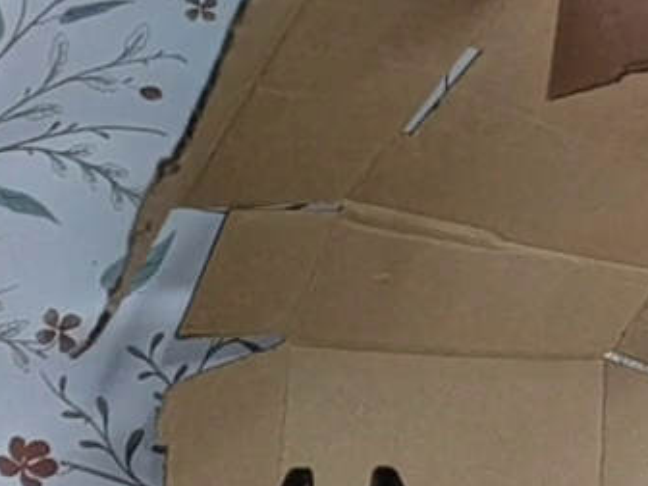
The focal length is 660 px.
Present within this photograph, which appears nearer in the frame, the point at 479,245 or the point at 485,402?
the point at 479,245

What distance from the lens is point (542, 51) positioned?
15.3 centimetres

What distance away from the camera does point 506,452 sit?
257mm

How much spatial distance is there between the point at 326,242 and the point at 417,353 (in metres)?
0.072

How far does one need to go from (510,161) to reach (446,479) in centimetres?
13.0

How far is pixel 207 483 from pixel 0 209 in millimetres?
114

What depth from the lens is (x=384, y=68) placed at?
0.491 ft

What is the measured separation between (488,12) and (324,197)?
0.232 feet

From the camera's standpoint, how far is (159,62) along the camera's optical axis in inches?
9.18

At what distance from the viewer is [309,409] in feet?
0.739

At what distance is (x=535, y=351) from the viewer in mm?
267

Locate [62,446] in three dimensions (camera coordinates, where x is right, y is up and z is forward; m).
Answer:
(-0.086, -0.069, 0.201)

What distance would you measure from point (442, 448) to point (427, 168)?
120mm

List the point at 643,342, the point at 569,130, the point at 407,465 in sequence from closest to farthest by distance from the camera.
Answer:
the point at 569,130 → the point at 407,465 → the point at 643,342

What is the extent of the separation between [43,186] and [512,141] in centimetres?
15.3

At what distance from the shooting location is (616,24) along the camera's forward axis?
0.113m

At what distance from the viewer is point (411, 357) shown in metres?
0.244

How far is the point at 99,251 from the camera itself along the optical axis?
21.6 cm

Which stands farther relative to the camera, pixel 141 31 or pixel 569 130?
pixel 141 31

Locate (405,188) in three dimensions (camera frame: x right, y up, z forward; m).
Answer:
(0.024, 0.016, 0.188)

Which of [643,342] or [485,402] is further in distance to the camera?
[643,342]

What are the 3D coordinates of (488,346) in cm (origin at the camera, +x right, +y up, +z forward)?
(6.5, -4.2, 25.5)

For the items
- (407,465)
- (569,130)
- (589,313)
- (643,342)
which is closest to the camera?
(569,130)
